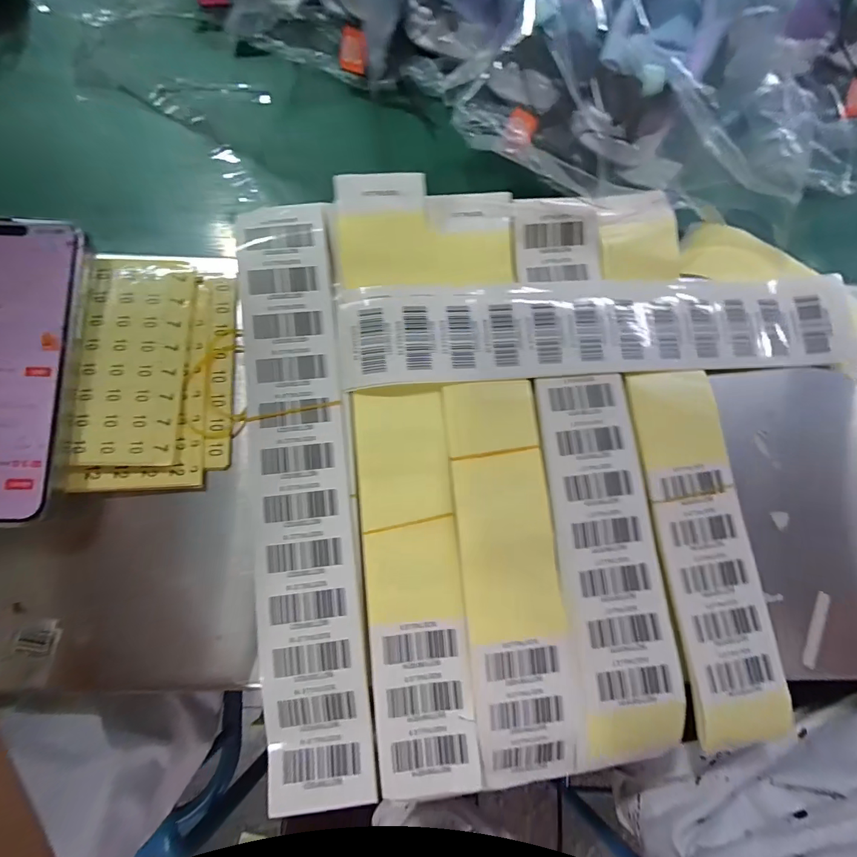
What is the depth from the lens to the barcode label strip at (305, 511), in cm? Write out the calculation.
Edge pixels: (278, 206), (325, 812)
Real size parallel to the image plane ≈ 32.9 cm
Apparent size = √((325 − 278)² + (812 − 206)²) = 608 px
Focal length ≈ 430 px
Depth = focal length × real size ÷ apparent size = 430 × 32.9 ÷ 608 = 23.3 cm
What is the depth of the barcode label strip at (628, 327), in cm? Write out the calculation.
Edge pixels: (342, 339), (850, 314)
Real size parallel to the image plane ≈ 30.9 cm
Apparent size = √((850 − 342)² + (339 − 314)²) = 509 px
Depth = focal length × real size ÷ apparent size = 430 × 30.9 ÷ 509 = 26.1 cm
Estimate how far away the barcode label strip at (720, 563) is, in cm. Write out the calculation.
Edge pixels: (670, 373), (748, 745)
Real size parallel to the image plane ≈ 21.6 cm
Apparent size = √((748 − 670)² + (745 − 373)²) = 380 px
Depth = focal length × real size ÷ apparent size = 430 × 21.6 ÷ 380 = 24.4 cm
